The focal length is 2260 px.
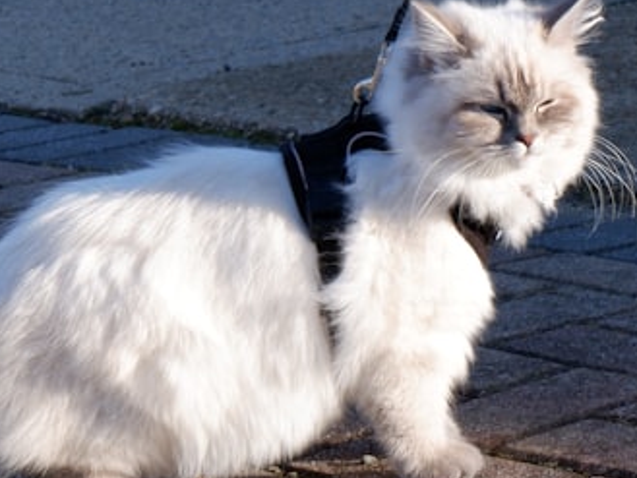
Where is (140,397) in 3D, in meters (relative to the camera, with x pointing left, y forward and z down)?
(0.25, 3.15, 0.22)

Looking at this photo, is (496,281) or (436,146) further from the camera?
(496,281)

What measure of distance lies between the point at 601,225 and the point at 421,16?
1468 mm

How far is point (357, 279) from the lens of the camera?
10.5ft

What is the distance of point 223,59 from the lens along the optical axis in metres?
5.77

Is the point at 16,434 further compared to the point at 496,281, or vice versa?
the point at 496,281

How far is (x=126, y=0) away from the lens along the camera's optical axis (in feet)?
21.1

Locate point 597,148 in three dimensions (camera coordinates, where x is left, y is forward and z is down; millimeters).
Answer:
(-584, 4762, -191)

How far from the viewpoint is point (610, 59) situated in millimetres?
5685

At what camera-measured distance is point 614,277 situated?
4.26m

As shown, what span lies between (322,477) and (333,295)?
1.25ft

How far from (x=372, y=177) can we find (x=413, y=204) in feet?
0.23

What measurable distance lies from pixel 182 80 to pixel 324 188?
2397 millimetres

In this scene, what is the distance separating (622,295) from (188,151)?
1.09 metres

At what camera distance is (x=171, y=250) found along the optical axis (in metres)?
3.16

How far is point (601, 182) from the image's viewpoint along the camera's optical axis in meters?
4.57

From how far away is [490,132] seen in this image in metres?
3.19

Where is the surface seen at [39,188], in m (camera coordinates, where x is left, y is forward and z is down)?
(0.59, 4.81, -0.11)

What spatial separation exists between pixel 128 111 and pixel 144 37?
0.72m

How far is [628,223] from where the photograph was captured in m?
4.59
